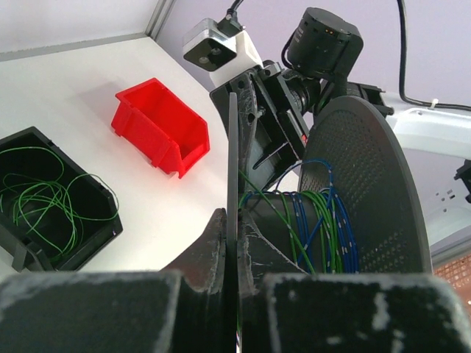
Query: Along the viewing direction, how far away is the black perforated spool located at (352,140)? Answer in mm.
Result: 164 mm
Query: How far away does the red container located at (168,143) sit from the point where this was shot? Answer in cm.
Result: 55.8 cm
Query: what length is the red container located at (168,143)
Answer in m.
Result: 0.190 m
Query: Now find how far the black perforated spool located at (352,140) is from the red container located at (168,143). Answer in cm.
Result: 43.5 cm
